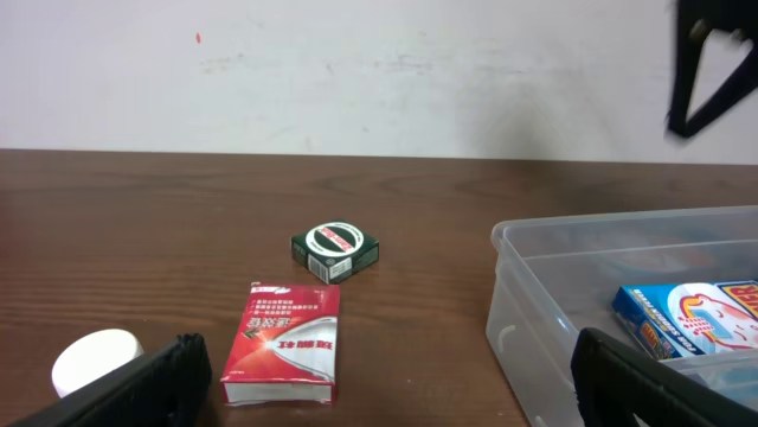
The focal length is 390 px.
Going from the container located at (570, 256) to the white round cap located at (109, 348) in camera left/right, up/down and forward/back terms: 270 mm to the left, 24 mm down and 145 mm back.
For the white round cap located at (109, 348) to get to the dark green Zam-Buk box located at (335, 249), it must be dragged across the image to the right.
Pushing the dark green Zam-Buk box located at (335, 249) to the white round cap located at (109, 348) moves it, in depth from the camera, closer
Sliding the dark green Zam-Buk box located at (335, 249) over to the white round cap located at (109, 348) would move it in the image in this vertical direction: down.
